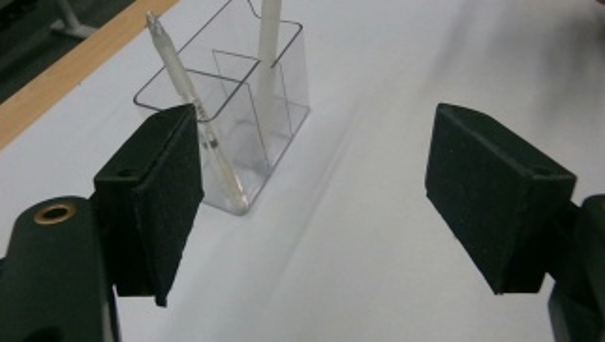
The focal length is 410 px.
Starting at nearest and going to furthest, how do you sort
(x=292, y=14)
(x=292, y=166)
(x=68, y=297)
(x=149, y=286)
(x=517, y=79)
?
(x=68, y=297) → (x=149, y=286) → (x=292, y=166) → (x=517, y=79) → (x=292, y=14)

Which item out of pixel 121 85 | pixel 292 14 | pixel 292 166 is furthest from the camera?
pixel 292 14

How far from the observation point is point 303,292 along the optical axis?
270mm

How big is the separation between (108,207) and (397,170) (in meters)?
0.271

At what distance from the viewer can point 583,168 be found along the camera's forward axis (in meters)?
0.307

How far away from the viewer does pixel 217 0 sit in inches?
20.35

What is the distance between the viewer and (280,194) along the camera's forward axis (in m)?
0.319

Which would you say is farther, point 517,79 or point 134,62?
point 134,62

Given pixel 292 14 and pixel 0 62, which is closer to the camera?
pixel 292 14

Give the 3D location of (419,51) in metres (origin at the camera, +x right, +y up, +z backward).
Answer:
(0.118, 0.120, -0.409)

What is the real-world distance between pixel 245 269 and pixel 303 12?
1.065 ft

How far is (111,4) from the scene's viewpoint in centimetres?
196.9

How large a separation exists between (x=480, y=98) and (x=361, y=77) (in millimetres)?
108

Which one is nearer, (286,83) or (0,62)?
(286,83)

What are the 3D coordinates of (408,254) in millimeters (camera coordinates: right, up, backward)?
(71, -56, -279)

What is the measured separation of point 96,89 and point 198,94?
21.6cm

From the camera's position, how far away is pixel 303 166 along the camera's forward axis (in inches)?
13.17

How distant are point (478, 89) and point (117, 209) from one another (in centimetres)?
36.0

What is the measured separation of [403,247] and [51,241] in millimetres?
246

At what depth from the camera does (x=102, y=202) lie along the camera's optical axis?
7.4 cm

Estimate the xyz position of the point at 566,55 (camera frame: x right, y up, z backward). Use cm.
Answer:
(24.6, 10.8, -38.3)

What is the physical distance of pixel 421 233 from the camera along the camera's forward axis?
287 millimetres

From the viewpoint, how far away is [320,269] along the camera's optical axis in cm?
27.8
